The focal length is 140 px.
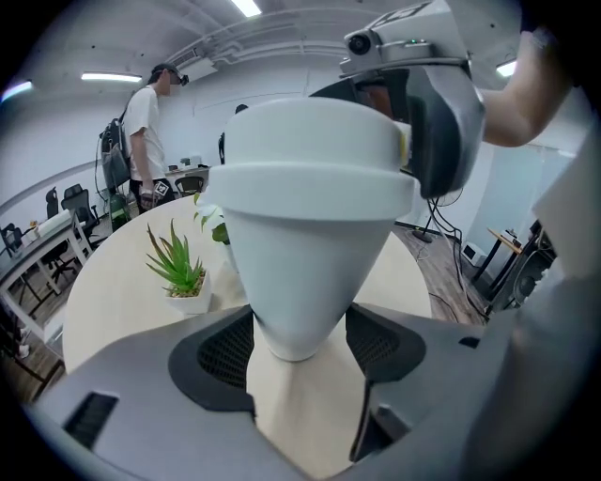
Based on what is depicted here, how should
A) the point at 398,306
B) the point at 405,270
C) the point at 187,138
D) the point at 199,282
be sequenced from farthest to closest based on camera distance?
the point at 187,138
the point at 405,270
the point at 398,306
the point at 199,282

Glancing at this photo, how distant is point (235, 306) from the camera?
179 mm

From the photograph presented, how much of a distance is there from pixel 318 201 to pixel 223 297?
0.728 ft

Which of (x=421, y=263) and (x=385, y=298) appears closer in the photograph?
(x=385, y=298)

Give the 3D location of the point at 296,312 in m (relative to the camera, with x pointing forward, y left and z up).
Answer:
(0.061, 0.002, -0.034)

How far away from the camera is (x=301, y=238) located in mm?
37

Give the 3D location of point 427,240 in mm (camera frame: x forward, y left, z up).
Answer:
(2108, -2369, -36)

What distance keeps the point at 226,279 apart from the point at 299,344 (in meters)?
0.178

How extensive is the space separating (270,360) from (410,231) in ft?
10.652

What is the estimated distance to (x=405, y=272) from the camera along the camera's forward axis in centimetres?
25.6

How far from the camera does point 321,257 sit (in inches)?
1.66

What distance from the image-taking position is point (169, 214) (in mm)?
421

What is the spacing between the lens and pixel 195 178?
6.954ft

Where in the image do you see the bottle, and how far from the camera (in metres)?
(300, 254), 0.041 metres

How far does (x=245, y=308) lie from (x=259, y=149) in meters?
0.086

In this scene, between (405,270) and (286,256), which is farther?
(405,270)

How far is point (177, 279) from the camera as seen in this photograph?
0.127 metres

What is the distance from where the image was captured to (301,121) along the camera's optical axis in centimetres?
2.6
